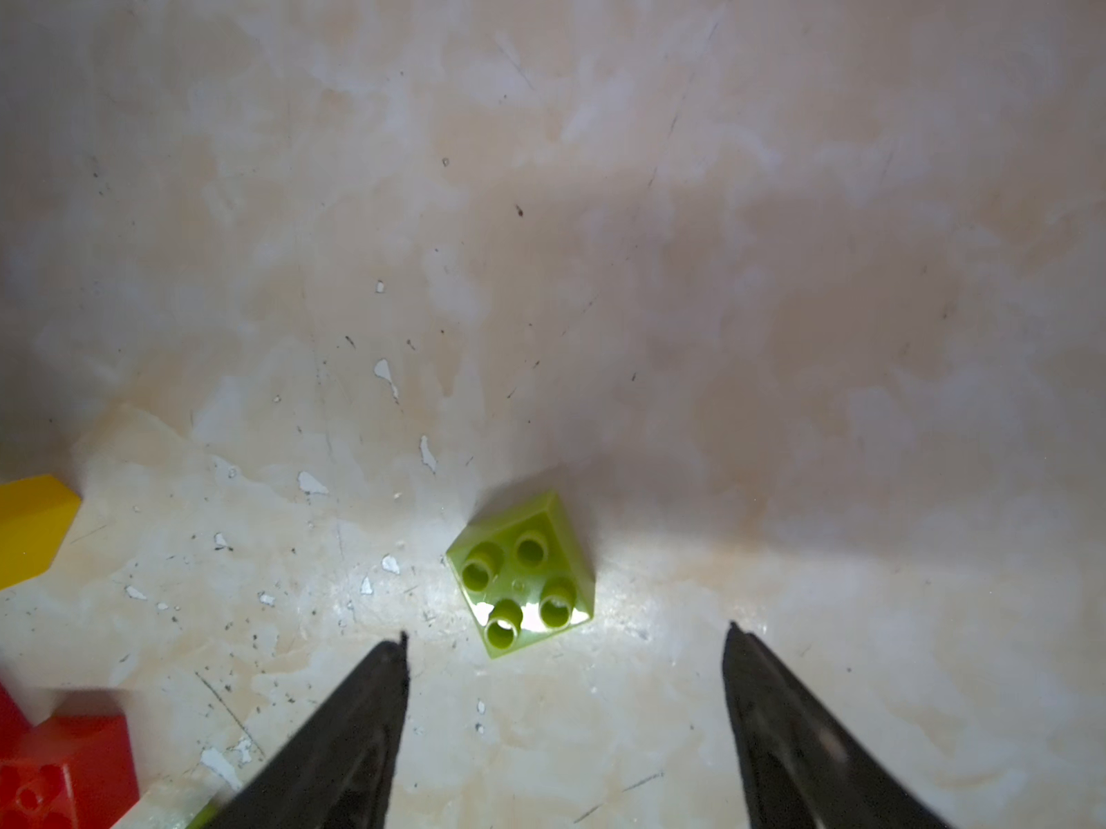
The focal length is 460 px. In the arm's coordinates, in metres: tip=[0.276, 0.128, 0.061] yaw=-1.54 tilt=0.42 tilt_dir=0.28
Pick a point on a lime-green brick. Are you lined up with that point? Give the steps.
Lime-green brick: at (518, 559)
Going straight down, the gripper lands at: (579, 593)
Error right in the picture ≈ -0.016 m
Error up in the picture ≈ 0.009 m
Picture right, in the arm's axes = (cos(yaw), sin(yaw)) = (cos(-1.54), sin(-1.54)) = (0.031, -1.000)
Picture up, in the arm's axes = (-sin(yaw), cos(yaw)) = (1.000, 0.031)
Move = error right · picture right + error up · picture up = -0.016 · (0.031, -1.000) + 0.009 · (1.000, 0.031) = (0.009, 0.016) m
Target = tip + move = (0.276, 0.128) + (0.009, 0.016) = (0.285, 0.144) m
Distance to move = √(0.009² + 0.016²) = 0.018 m
Lined up (within 0.02 m)? 0.018 < 0.02, so yes
